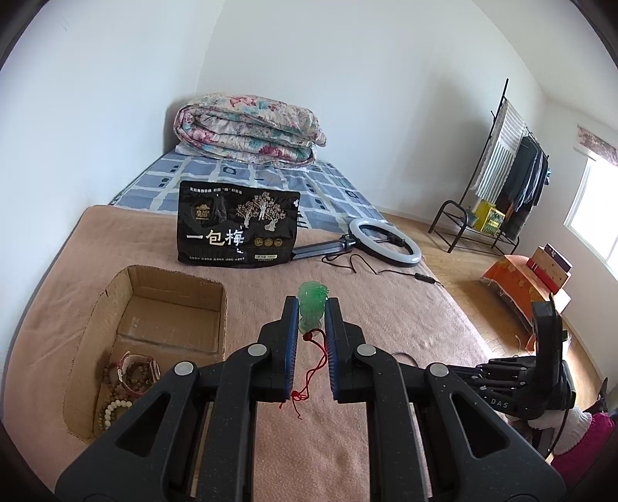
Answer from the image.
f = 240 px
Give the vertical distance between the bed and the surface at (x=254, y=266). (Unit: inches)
0 inches
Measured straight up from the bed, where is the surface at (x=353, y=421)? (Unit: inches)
0 inches
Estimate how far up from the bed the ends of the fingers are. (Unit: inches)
8 inches
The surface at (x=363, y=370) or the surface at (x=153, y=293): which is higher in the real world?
The surface at (x=363, y=370)
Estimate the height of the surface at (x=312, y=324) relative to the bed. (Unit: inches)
8 inches
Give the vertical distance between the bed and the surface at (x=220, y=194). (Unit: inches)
5 inches
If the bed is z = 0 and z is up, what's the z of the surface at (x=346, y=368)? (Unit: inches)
9 inches
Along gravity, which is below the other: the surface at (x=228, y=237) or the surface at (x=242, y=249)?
The surface at (x=242, y=249)
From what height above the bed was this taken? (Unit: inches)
12 inches
